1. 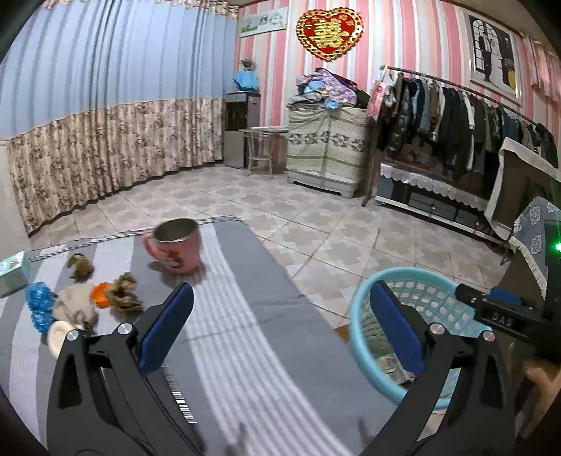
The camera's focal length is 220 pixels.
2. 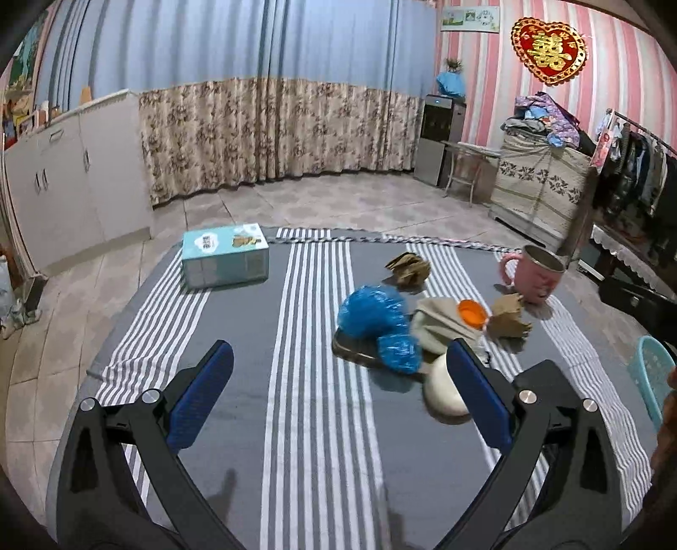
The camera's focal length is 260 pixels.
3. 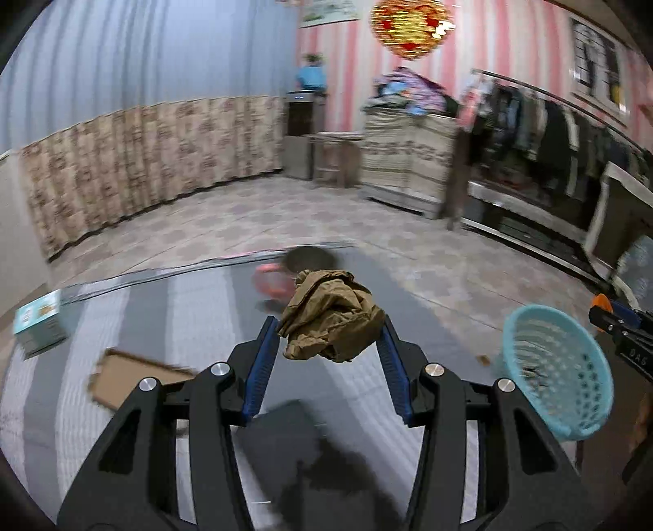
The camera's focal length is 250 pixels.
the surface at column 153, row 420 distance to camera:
4.5 centimetres
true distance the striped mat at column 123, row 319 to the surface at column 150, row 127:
212.0 centimetres
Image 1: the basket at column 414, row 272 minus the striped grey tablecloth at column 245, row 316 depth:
5.7 centimetres
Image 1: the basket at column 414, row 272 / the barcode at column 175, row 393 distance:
38.1 centimetres
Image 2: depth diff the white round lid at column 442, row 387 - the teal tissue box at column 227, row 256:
-9.9 centimetres
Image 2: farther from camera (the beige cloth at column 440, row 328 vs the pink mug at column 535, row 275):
the pink mug
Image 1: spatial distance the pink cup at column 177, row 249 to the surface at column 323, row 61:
260.2 centimetres
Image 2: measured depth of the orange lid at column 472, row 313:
28.2 centimetres
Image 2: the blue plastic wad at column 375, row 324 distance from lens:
21.9 centimetres
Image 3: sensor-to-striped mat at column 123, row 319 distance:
26.1 centimetres
